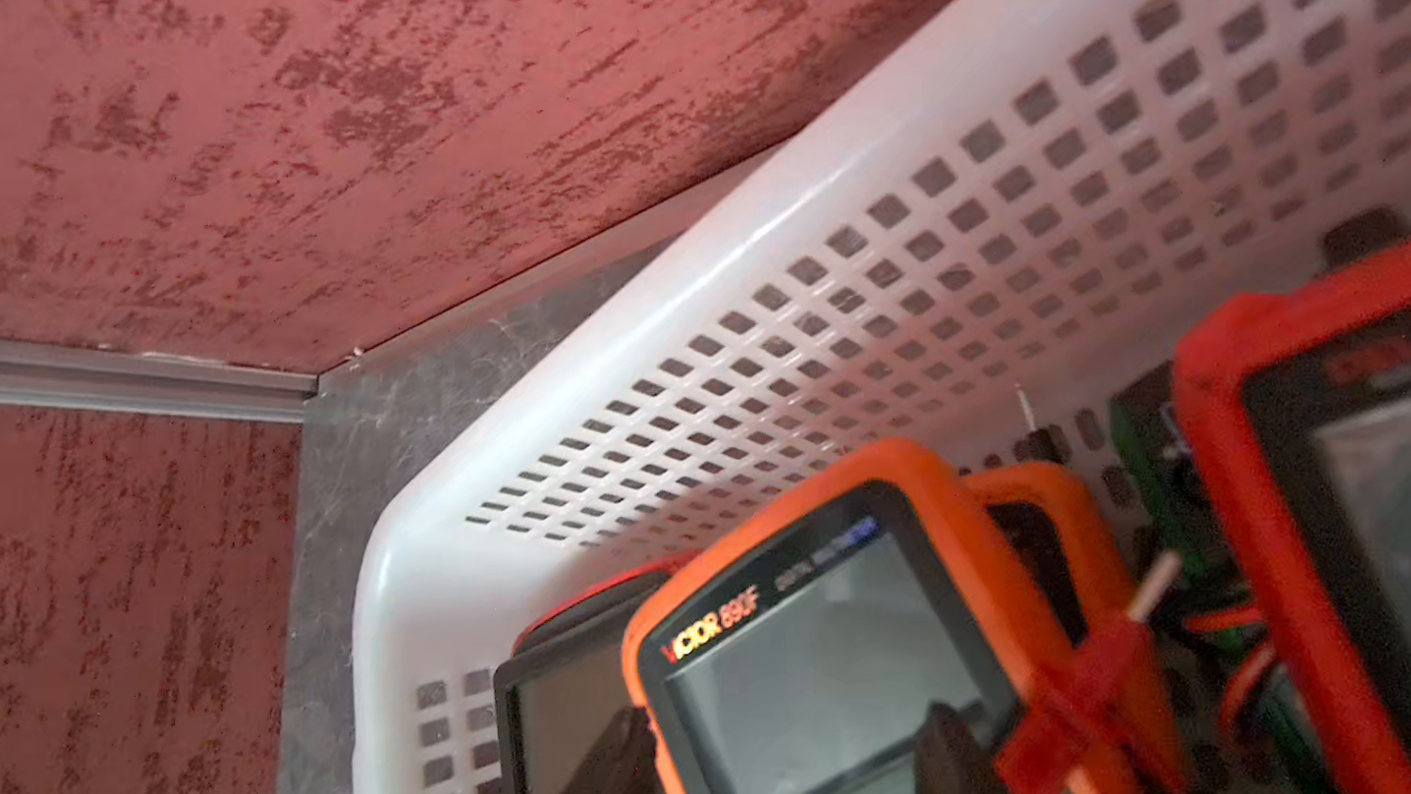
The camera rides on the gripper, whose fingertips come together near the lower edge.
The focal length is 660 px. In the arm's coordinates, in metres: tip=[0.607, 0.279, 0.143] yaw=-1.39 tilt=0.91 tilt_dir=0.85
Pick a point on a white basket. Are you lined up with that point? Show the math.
White basket: at (1076, 171)
Spot straight below the gripper: (875, 707)
Offset right in the image ≈ 0.035 m
Offset up in the image ≈ 0.092 m
Image right, in the arm's axes = (cos(yaw), sin(yaw)) = (cos(-1.39), sin(-1.39)) = (0.180, -0.984)
Image up, in the arm's axes = (-sin(yaw), cos(yaw)) = (0.984, 0.180)
Move = offset right × image right + offset up × image up = 0.035 × (0.180, -0.984) + 0.092 × (0.984, 0.180) = (0.097, -0.018) m
Target = tip + move = (0.607, 0.279) + (0.097, -0.018) = (0.704, 0.261) m
Distance to move = √(0.097² + (-0.018)²) = 0.099 m
Lined up (within 0.02 m)? 0.099 ≥ 0.02, so no
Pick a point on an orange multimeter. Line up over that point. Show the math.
Orange multimeter: at (867, 605)
Spot straight below the gripper: (875, 707)
Offset right in the image ≈ 0.000 m
Offset up in the image ≈ 0.015 m
Image right, in the arm's axes = (cos(yaw), sin(yaw)) = (cos(-1.39), sin(-1.39)) = (0.180, -0.984)
Image up, in the arm's axes = (-sin(yaw), cos(yaw)) = (0.984, 0.180)
Move = offset right × image right + offset up × image up = 0.000 × (0.180, -0.984) + 0.015 × (0.984, 0.180) = (0.015, 0.003) m
Target = tip + move = (0.607, 0.279) + (0.015, 0.003) = (0.622, 0.282) m
Distance to move = √(0.015² + 0.003²) = 0.015 m
Lined up already (within 0.02 m)? 0.015 < 0.02, so yes
